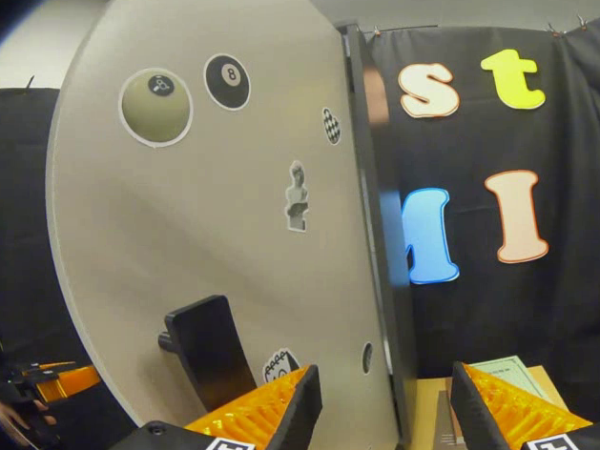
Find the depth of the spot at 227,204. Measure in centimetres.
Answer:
Approx. 17.9 cm
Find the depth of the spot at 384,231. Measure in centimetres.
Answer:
Approx. 35.8 cm
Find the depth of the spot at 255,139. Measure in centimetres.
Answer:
Approx. 20.3 cm
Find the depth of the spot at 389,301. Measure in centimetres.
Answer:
Approx. 36.0 cm
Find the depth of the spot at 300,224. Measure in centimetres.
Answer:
Approx. 24.2 cm
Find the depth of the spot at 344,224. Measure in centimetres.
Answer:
Approx. 31.2 cm
